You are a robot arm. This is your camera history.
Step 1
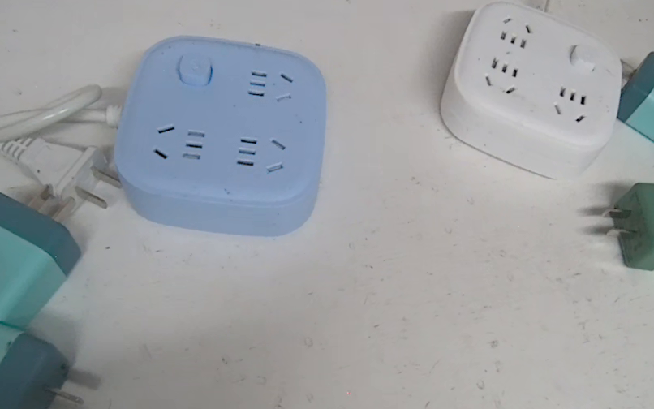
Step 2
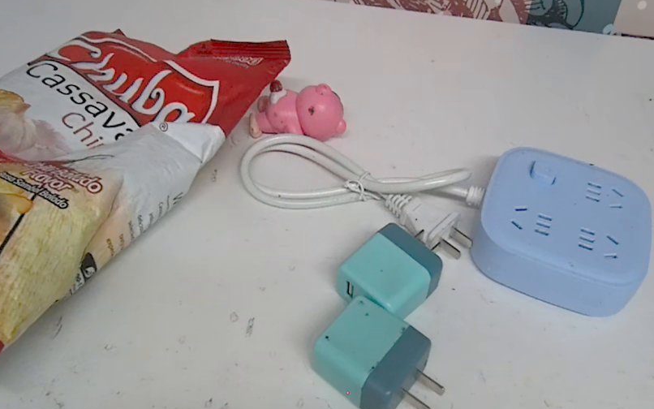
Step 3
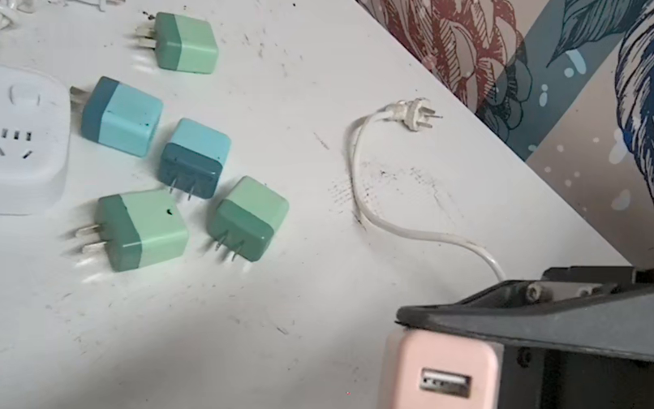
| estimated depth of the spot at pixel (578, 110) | 24.4 inches |
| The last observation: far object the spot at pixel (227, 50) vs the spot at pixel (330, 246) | the spot at pixel (227, 50) |
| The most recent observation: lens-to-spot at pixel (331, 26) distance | 24.9 inches |
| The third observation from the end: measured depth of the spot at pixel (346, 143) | 12.6 inches |
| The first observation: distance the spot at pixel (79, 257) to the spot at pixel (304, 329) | 4.4 inches |
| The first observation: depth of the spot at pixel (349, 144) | 12.5 inches |
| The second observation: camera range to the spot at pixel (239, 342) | 11.2 inches |
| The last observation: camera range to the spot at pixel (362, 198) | 18.7 inches |
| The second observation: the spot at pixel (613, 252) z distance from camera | 11.8 inches |
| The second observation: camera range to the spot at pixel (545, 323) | 11.8 inches |
